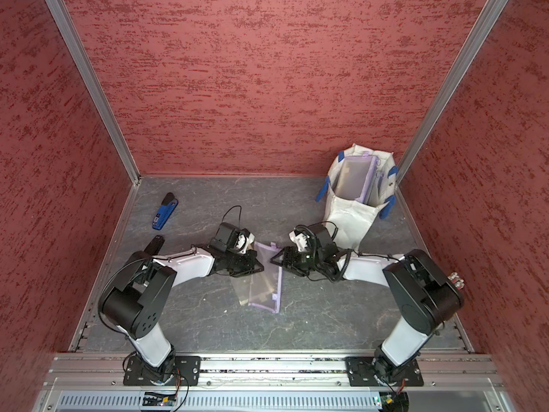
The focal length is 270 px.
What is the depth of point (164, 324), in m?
0.837
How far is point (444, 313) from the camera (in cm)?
47.7
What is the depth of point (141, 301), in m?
0.469
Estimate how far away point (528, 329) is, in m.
0.676
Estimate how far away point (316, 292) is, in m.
0.904
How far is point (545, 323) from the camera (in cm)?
63.3
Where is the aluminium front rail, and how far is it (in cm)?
(441, 370), 76.9 cm
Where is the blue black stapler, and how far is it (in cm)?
(169, 202), 111.9 cm
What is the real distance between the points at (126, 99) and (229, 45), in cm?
42.4
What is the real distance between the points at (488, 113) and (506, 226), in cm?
32.4
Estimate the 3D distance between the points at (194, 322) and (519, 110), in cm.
105.9
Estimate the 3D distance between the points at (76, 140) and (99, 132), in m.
0.149
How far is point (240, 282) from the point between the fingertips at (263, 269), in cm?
9.4
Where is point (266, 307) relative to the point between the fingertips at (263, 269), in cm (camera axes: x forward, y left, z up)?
-4.4, -0.8, -10.7
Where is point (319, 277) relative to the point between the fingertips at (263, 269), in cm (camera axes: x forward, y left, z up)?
4.2, -19.4, -3.5
